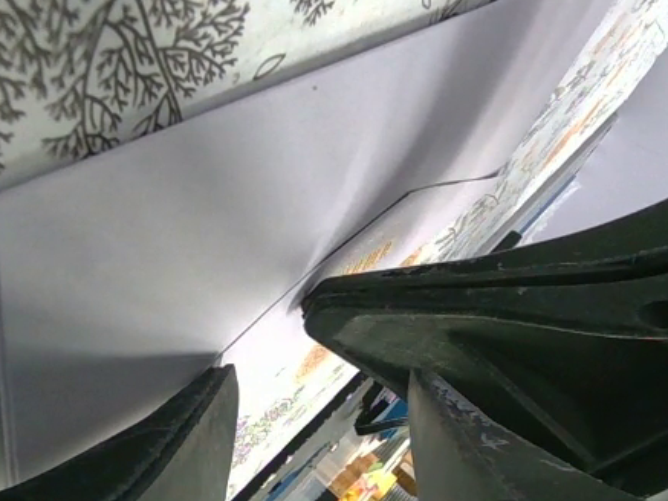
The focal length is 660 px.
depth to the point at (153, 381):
4.8 in
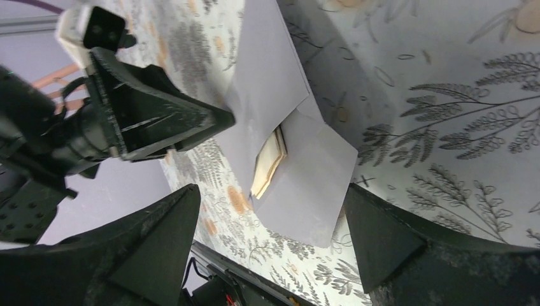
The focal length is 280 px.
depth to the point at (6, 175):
10.7 in
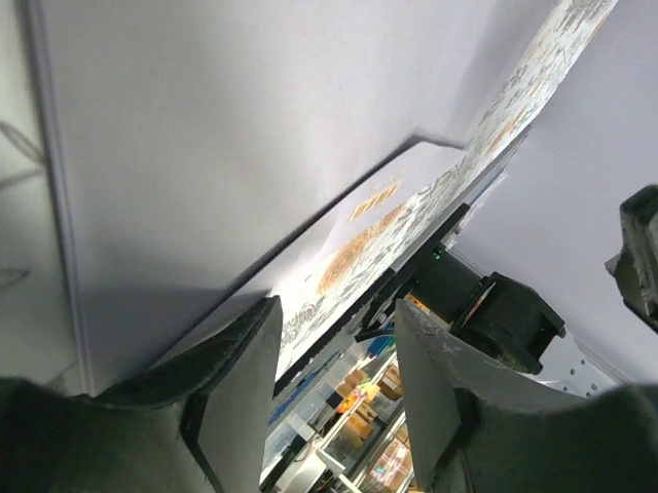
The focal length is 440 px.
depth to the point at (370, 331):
17.5 in
